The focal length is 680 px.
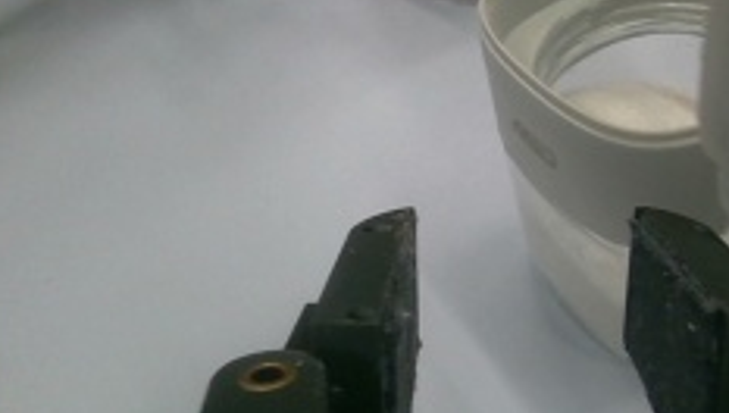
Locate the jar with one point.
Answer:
(621, 123)

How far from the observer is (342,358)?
7.7cm

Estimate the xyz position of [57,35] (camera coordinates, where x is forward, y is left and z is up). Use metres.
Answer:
(0.420, 0.172, 0.097)

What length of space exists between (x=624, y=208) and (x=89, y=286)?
225 mm

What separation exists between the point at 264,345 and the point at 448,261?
0.07m

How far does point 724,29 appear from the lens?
0.07 m

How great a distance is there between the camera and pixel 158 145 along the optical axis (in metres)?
0.33

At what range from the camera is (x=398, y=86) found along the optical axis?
0.999 feet

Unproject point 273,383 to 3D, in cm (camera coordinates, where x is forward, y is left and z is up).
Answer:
(7.5, 1.0, -1.9)

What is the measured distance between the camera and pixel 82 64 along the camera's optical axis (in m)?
0.39

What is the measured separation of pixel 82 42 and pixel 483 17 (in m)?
0.32

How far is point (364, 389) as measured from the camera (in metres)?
0.08

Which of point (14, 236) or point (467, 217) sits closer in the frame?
point (467, 217)

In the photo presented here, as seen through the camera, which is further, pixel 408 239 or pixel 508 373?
pixel 508 373

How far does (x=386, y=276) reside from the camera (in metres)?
0.09

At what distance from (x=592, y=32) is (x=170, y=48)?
0.26 meters

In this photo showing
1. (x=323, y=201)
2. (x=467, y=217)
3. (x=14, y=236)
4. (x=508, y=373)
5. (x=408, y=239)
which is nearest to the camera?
(x=408, y=239)

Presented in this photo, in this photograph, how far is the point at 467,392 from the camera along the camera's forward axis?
0.21 m
